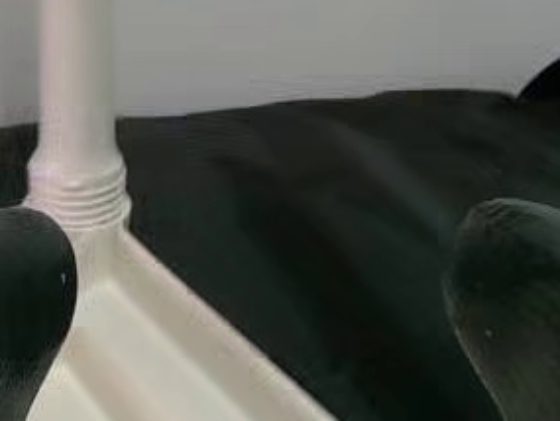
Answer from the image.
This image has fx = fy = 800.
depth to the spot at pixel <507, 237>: 9.2 centimetres.
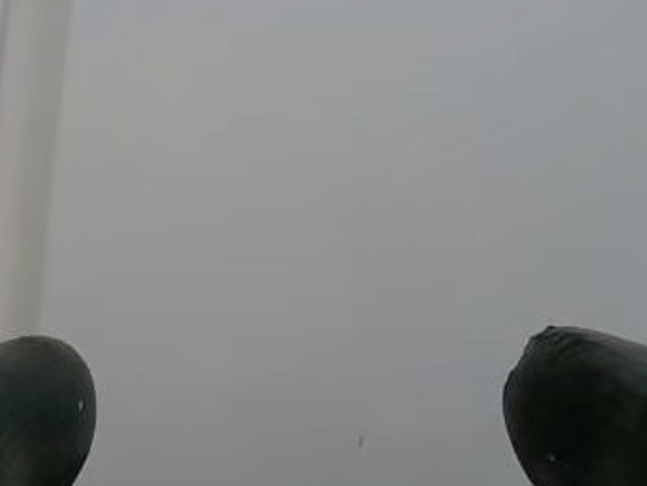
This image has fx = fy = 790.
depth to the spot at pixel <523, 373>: 10.2 centimetres.
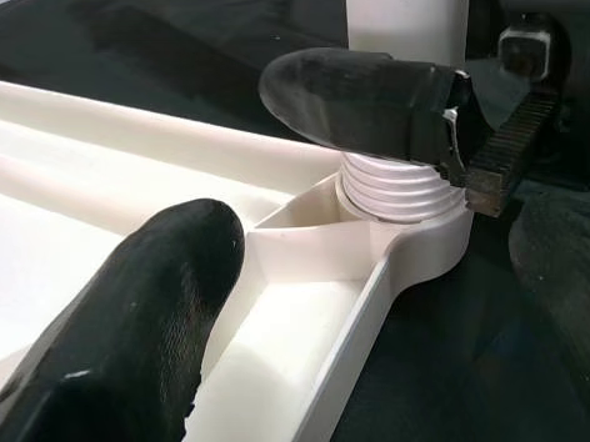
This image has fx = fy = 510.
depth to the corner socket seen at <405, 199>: 15.2 centimetres.
